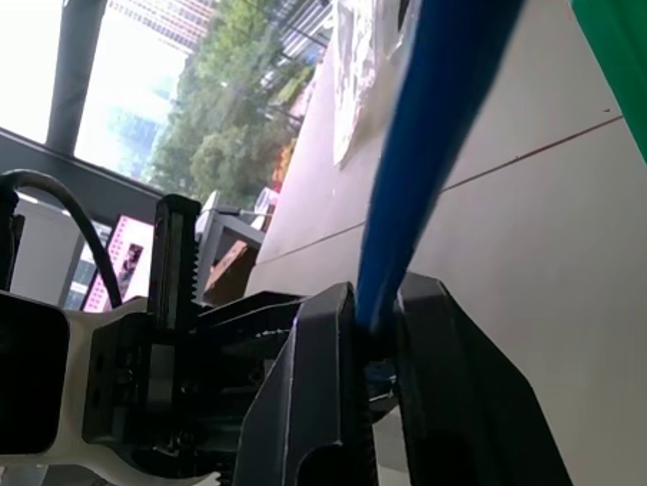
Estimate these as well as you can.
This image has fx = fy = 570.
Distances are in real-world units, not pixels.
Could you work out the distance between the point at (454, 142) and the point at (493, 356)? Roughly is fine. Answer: I get 3cm.
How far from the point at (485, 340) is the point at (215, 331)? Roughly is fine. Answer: About 12cm apart.
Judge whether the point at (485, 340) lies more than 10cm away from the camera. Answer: no
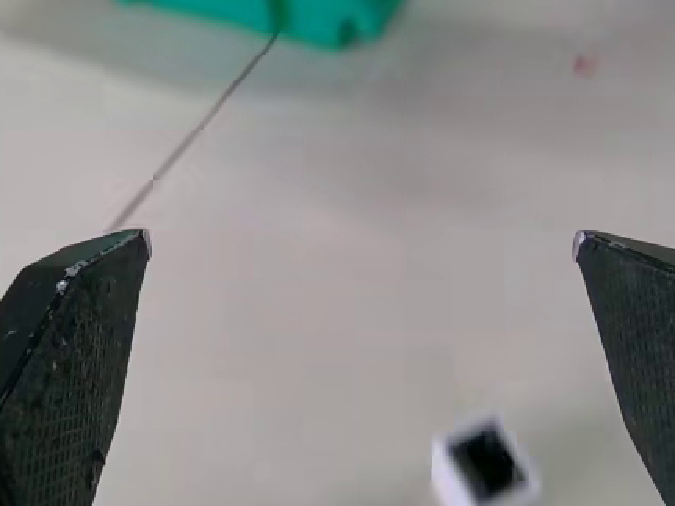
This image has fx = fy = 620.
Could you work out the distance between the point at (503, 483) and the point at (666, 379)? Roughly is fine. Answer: I get 7cm.
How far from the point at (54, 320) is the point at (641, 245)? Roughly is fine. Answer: About 8cm apart.
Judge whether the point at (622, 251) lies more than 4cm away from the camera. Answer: yes
